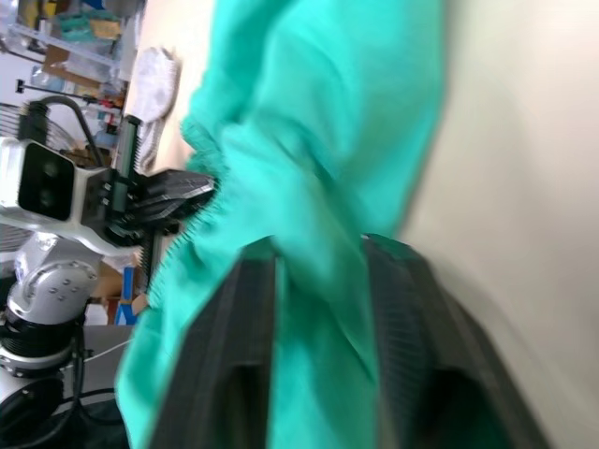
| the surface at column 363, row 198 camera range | 4 in. |
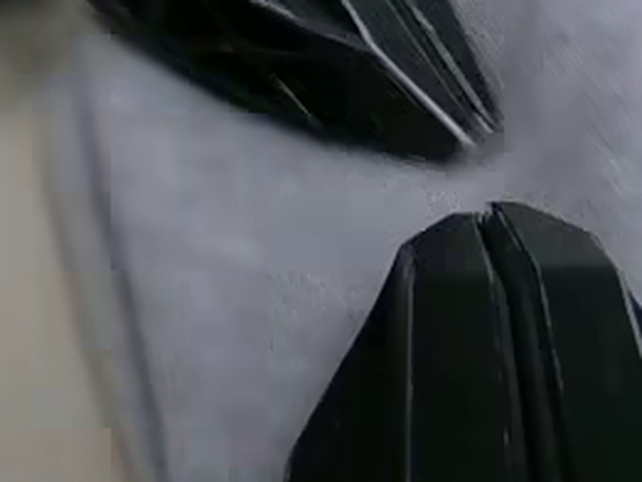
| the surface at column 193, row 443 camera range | 4 in. |
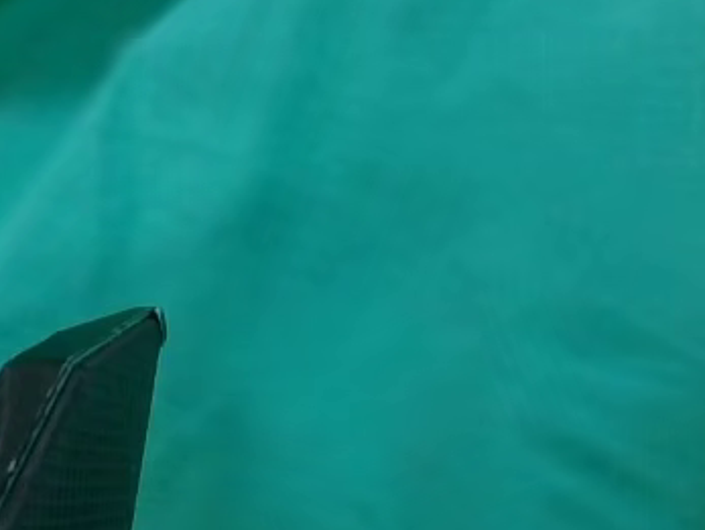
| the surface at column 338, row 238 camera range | 4 in. |
